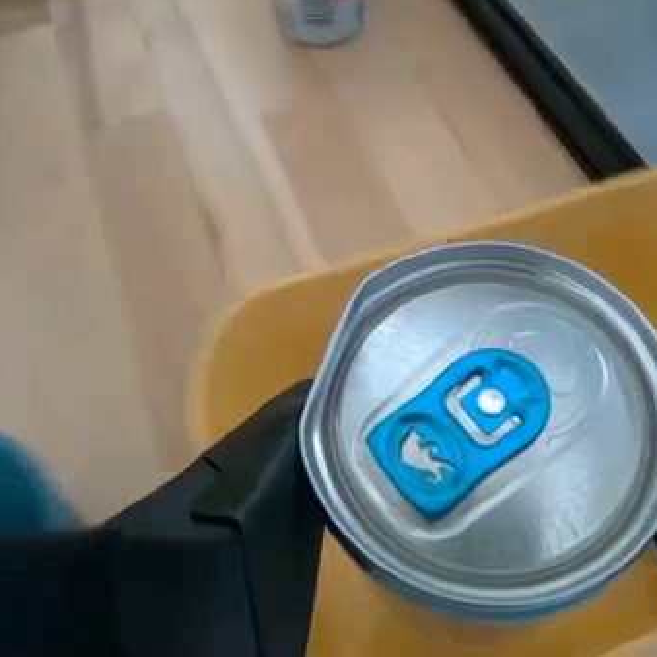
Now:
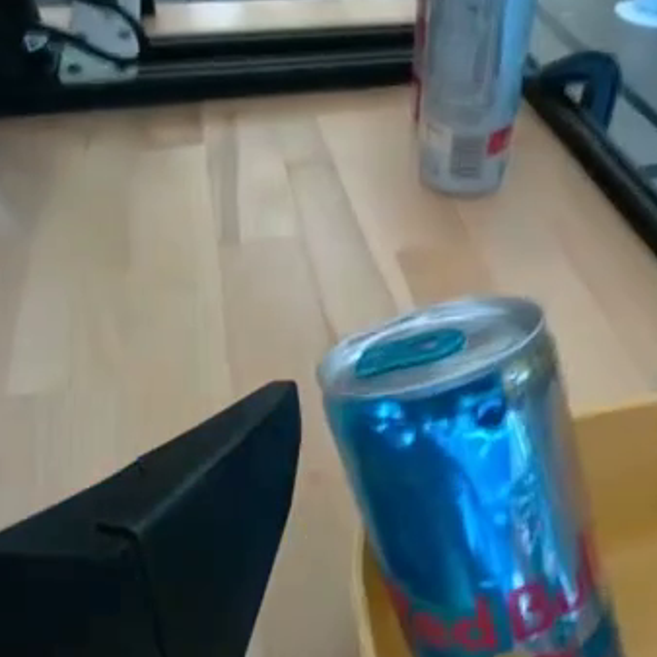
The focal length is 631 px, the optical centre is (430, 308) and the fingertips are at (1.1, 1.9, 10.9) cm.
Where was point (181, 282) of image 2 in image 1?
[52, 176]
